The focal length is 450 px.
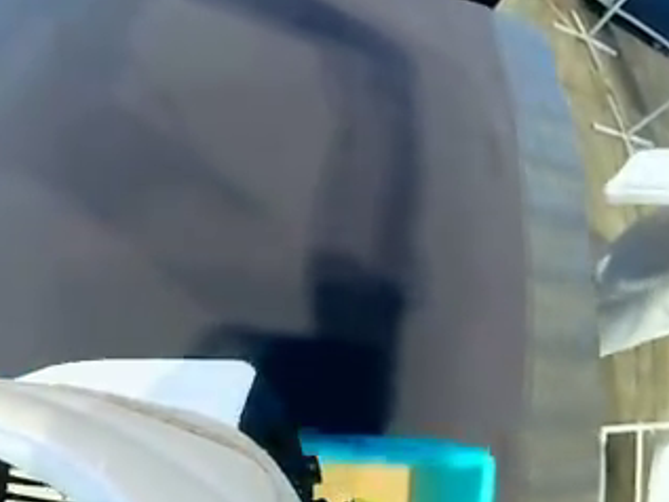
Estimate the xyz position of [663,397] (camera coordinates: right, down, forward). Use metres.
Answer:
(1.302, 0.499, 1.329)

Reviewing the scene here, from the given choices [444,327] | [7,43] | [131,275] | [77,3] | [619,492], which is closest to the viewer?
[131,275]

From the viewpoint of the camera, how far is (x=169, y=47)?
0.494 metres

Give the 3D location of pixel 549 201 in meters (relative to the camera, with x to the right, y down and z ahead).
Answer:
(0.269, -0.071, 0.515)

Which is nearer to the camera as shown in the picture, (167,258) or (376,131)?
(167,258)

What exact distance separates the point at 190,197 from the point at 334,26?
1.015ft

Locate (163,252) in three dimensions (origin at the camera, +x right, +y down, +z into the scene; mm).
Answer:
(-163, -3, 406)

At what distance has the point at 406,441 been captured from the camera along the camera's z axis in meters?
0.306

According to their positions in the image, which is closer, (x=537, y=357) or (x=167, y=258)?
(x=167, y=258)

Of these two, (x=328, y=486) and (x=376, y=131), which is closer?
(x=328, y=486)

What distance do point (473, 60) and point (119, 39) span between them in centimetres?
47.4

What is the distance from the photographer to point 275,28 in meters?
0.528

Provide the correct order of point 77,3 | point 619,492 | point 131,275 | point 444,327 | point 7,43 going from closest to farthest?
point 131,275 < point 444,327 < point 7,43 < point 77,3 < point 619,492

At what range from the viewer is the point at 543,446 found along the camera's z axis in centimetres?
40.8

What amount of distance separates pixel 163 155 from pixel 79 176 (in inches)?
3.76

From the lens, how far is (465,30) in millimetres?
596

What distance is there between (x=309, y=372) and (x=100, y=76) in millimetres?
427

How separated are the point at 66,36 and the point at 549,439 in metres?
0.782

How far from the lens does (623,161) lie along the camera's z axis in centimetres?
166.6

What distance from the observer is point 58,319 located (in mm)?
366

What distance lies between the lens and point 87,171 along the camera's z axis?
1.383 ft

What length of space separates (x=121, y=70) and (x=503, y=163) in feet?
1.559

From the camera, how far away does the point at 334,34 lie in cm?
54.1
